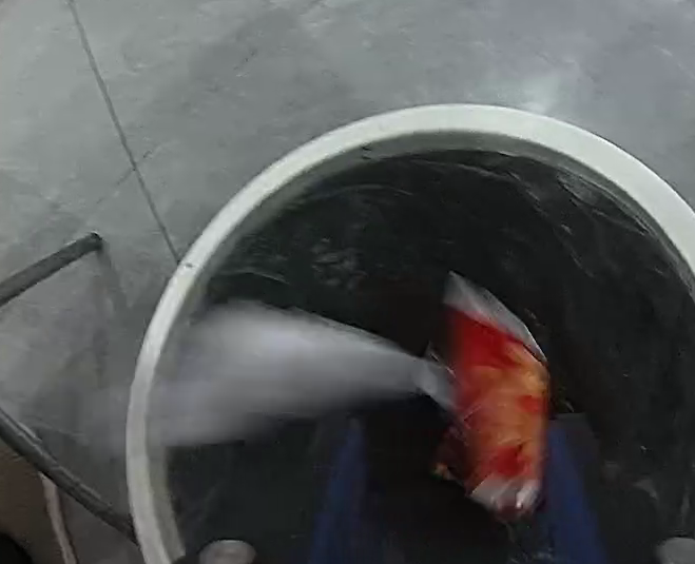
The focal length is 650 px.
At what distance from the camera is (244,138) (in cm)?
69.5

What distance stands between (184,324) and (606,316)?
7.56 inches

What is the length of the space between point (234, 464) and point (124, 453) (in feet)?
1.241

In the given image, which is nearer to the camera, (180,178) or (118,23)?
(180,178)

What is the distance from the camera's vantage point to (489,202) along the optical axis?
28.4 centimetres

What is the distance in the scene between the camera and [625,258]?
23.6cm

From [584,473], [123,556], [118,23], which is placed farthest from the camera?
[118,23]

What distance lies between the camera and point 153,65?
0.833 meters

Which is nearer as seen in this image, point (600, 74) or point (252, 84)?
point (600, 74)

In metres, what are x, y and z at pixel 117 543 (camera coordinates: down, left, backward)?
(0.260, 0.240, -0.591)

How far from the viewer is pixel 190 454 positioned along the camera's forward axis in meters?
0.287

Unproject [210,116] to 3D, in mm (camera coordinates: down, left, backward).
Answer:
(-191, 165, -734)

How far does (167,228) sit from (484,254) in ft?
1.543

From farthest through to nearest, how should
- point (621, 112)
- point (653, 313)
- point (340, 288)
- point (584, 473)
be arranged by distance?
point (621, 112) → point (340, 288) → point (653, 313) → point (584, 473)

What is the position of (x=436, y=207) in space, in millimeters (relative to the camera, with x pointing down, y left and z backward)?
(-35, -41, -299)

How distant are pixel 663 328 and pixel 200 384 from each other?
0.671 ft

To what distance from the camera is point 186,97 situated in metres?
0.770

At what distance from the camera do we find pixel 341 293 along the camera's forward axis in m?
0.336

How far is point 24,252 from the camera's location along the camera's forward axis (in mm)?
825

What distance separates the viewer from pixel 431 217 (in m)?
0.307

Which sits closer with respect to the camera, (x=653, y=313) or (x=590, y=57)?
(x=653, y=313)

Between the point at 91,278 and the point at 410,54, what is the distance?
44.6cm

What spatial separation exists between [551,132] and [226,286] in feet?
0.522
